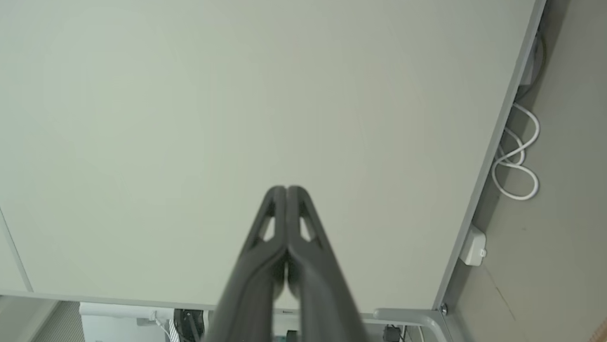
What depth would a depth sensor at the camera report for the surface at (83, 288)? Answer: 96.4 cm
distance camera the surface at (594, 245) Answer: 58.6 cm
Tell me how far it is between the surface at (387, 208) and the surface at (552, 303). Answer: 37.6 cm
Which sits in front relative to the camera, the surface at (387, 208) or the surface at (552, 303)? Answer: the surface at (552, 303)
